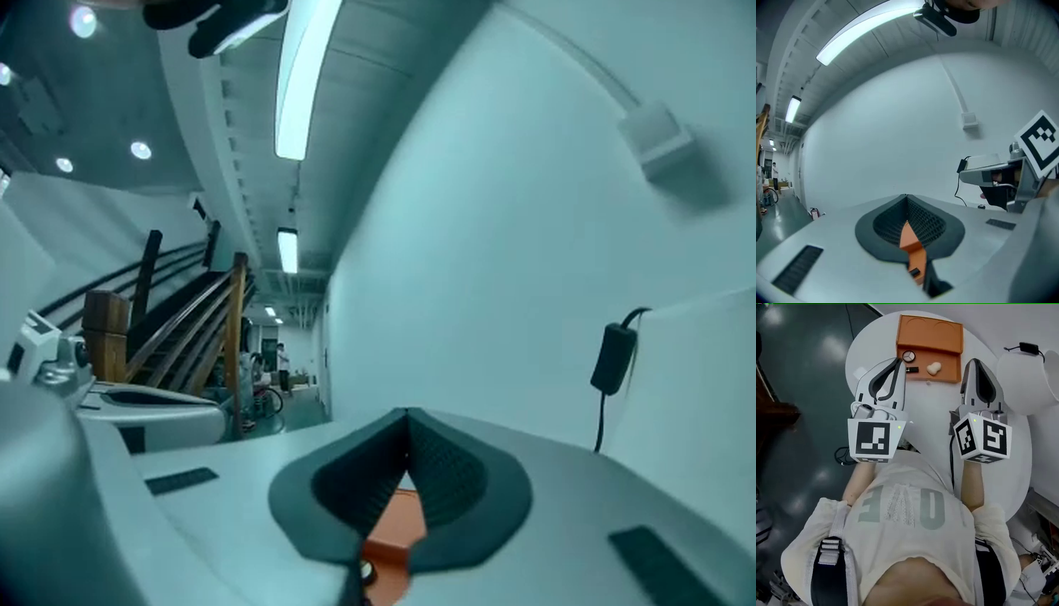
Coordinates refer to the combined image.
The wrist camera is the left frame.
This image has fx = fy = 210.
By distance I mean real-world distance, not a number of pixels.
Prompt: How far is point 465,236 from point 521,383? Use a full sentence.
Response: The real-world distance between point 465,236 and point 521,383 is approximately 38.2 centimeters.

Prompt: How far is point 376,192 from point 571,442? Use a full sentence.
Response: The real-world distance between point 376,192 and point 571,442 is approximately 147.3 centimeters.

Prompt: How far is point 328,263 from point 412,294? Use a full sentence.
Response: The real-world distance between point 328,263 and point 412,294 is approximately 265.0 centimeters.

Prompt: Which of point 521,383 and point 328,263 is at the front, depth-wise? Use a full sentence.
Response: Of point 521,383 and point 328,263, the camera is closer to point 521,383.

Prompt: What's the range from the camera to point 465,236? Use a full sentence.
Response: The range from the camera to point 465,236 is 52.6 centimeters.

Prompt: between point 533,355 and point 412,294 which is further from camera
Use a full sentence.
Response: As for point 533,355 and point 412,294, the farther away is point 412,294.

Prompt: distance camera point 571,442
Use a full sentence.
Response: Along the camera's viewing axis, point 571,442 is 23.5 centimeters out.

